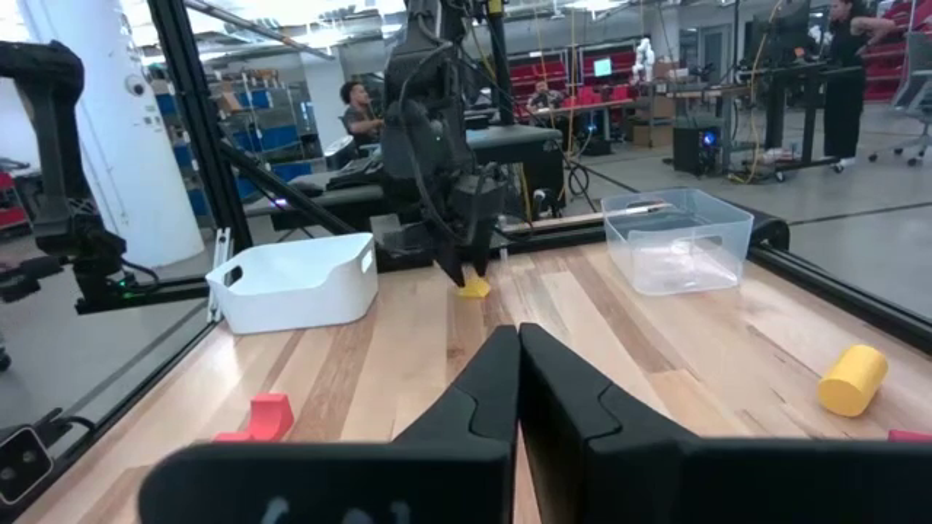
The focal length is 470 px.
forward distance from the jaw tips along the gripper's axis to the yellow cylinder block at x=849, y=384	18.2 centimetres.
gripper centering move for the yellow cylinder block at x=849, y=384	Right: 25.4 centimetres, down: 13.8 centimetres.
